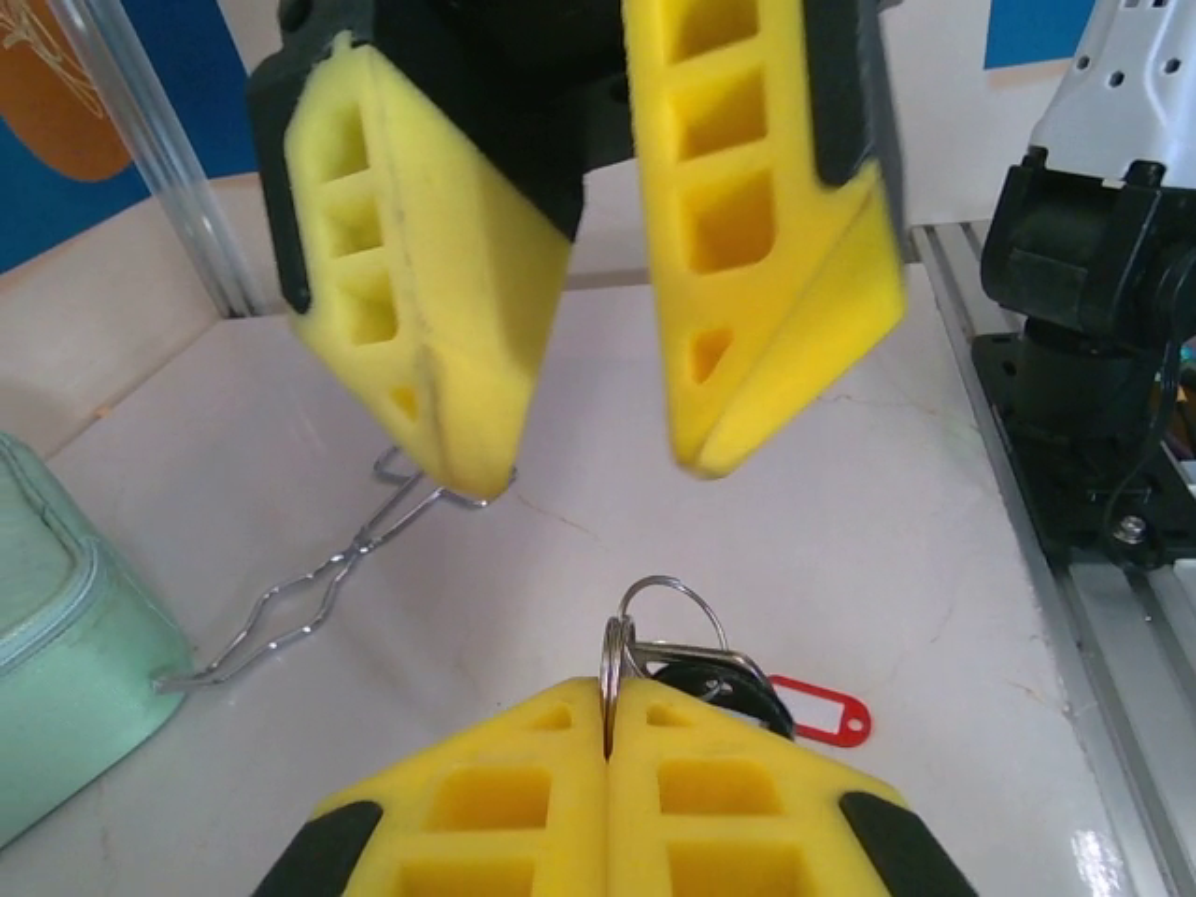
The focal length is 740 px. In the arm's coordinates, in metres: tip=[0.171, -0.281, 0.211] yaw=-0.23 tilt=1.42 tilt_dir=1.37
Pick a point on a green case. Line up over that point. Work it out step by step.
Green case: pixel (55, 636)
Where the gripper would land: below the picture
Error right in the picture ≈ -0.256 m
Error up in the picture ≈ 0.147 m
Picture right, in the arm's axes = (cos(yaw), sin(yaw)) = (cos(-0.23), sin(-0.23)) = (0.974, -0.228)
Picture up, in the arm's axes = (-sin(yaw), cos(yaw)) = (0.228, 0.974)
Move = error right × picture right + error up × picture up = -0.256 × (0.974, -0.228) + 0.147 × (0.228, 0.974) = (-0.216, 0.202) m
New position = tip + move = (0.171, -0.281) + (-0.216, 0.202) = (-0.045, -0.079) m
Distance to move = √((-0.216)² + 0.202²) = 0.296 m
Already lined up (within 0.02 m)? 0.296 ≥ 0.02, so no
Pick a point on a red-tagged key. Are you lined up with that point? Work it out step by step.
Red-tagged key: pixel (825, 716)
Where the gripper would land: below the picture
Error right in the picture ≈ 0.052 m
Error up in the picture ≈ 0.125 m
Picture right, in the arm's axes = (cos(yaw), sin(yaw)) = (cos(-0.23), sin(-0.23)) = (0.974, -0.228)
Picture up, in the arm's axes = (-sin(yaw), cos(yaw)) = (0.228, 0.974)
Move = error right × picture right + error up × picture up = 0.052 × (0.974, -0.228) + 0.125 × (0.228, 0.974) = (0.079, 0.110) m
New position = tip + move = (0.171, -0.281) + (0.079, 0.110) = (0.250, -0.171) m
Distance to move = √(0.079² + 0.110²) = 0.135 m
Lined up (within 0.02 m)? 0.135 ≥ 0.02, so no
